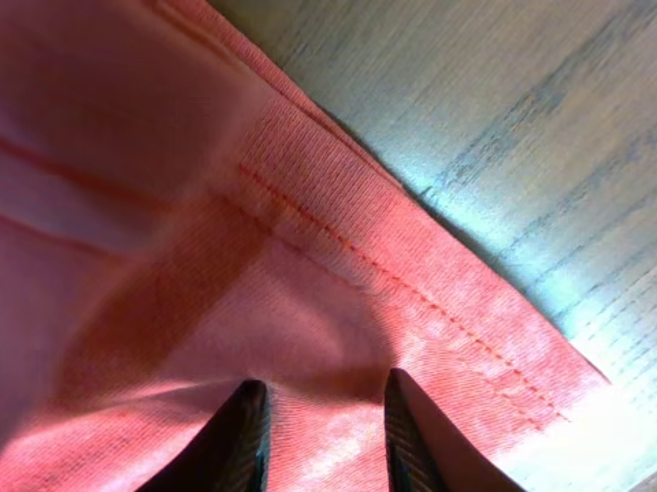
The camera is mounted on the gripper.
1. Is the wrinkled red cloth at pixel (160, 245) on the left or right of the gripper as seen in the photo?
left
